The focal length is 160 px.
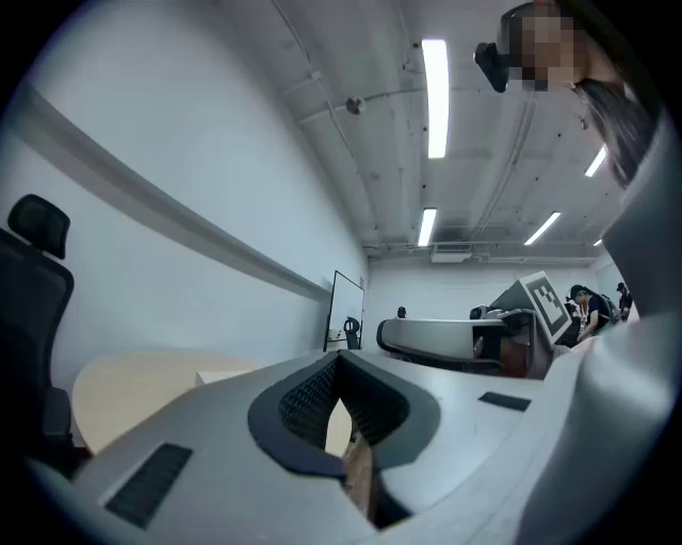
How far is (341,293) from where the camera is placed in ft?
6.71

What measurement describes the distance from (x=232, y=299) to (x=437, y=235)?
13.879 feet

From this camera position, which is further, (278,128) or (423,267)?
(423,267)

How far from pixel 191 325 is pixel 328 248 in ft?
5.62

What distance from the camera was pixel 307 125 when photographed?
1517mm

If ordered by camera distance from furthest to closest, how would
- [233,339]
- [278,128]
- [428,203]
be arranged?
[428,203], [278,128], [233,339]

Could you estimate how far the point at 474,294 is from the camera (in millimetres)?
3280

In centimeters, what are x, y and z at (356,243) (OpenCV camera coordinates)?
(40.2, -56.6, 341.3)

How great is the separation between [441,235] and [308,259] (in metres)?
3.54

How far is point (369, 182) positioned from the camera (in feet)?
8.12

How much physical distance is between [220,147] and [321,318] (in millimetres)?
2128

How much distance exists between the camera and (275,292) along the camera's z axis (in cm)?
141.7

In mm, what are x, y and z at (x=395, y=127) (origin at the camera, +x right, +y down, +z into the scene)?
(740, -1816, 1582)

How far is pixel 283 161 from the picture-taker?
4.231 feet

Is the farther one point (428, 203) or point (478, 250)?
point (478, 250)

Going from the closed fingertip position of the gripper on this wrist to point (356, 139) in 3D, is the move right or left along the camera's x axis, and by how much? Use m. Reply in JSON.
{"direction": "right", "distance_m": 0.248}

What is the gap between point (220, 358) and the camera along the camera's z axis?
750mm

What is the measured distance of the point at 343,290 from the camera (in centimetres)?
211.0

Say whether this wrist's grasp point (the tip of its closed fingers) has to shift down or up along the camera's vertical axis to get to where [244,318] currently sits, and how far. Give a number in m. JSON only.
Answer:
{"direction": "down", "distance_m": 0.321}

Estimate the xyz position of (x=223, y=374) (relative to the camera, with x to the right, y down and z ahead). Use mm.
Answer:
(-399, 367, 432)

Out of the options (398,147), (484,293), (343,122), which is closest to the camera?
(343,122)

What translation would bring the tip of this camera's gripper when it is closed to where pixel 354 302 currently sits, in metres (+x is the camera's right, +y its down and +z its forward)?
(0.246, 0.460, 2.310)

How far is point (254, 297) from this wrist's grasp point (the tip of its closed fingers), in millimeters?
1281

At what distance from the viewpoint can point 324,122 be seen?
1.51 metres

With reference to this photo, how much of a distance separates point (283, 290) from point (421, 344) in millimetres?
1543

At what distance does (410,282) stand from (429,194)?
2.22m
